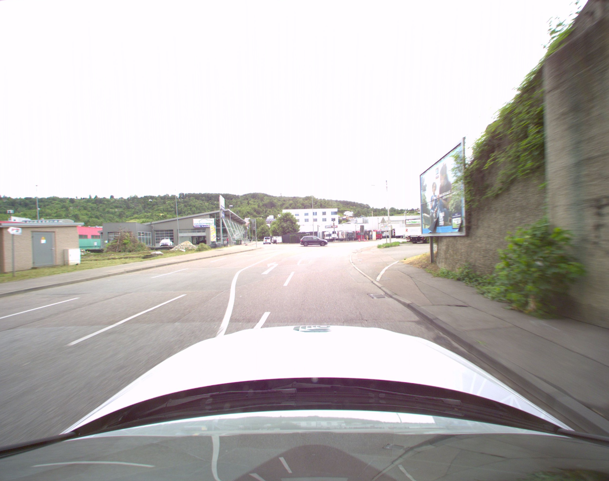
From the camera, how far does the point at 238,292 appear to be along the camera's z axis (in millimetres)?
6372

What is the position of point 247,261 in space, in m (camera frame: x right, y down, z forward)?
(-4.22, 1.52, 15.74)

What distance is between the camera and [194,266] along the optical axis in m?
13.1

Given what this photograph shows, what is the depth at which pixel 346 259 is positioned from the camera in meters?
15.9

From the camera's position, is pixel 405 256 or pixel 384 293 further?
pixel 405 256

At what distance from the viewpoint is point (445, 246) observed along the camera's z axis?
8.02 m

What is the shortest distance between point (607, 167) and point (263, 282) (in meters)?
7.62

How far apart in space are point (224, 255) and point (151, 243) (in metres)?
47.5

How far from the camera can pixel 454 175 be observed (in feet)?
23.4

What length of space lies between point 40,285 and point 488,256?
1440 cm

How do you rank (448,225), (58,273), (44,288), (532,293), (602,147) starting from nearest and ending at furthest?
(602,147)
(532,293)
(448,225)
(44,288)
(58,273)

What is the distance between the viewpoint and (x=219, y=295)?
6.18 m

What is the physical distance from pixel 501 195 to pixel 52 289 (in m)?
14.1

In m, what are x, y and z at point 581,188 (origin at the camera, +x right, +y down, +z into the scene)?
(3.96, -0.73, 3.31)

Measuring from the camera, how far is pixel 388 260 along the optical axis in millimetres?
13790

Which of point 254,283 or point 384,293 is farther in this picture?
point 254,283

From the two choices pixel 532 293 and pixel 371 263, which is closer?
pixel 532 293

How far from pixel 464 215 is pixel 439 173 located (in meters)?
2.46

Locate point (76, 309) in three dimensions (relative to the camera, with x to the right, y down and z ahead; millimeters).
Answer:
(-5397, 1616, 5307)

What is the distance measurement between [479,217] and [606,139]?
3321 mm

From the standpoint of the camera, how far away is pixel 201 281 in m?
8.33

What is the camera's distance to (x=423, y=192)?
992cm

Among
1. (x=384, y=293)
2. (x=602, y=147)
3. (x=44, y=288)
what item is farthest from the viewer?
(x=44, y=288)
